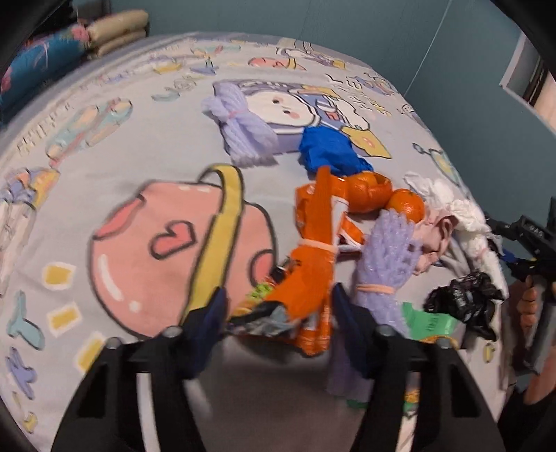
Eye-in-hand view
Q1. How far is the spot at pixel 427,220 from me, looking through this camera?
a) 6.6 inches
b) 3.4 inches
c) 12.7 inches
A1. a

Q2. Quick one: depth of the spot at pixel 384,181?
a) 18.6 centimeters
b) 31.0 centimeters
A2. a

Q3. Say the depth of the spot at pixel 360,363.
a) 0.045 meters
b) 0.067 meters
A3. b

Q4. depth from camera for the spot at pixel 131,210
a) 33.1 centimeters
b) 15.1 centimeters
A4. b

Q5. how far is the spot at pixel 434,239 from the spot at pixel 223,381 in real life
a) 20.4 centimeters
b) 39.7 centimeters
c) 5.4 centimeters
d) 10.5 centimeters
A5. a

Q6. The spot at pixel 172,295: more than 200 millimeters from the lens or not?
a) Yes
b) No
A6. b

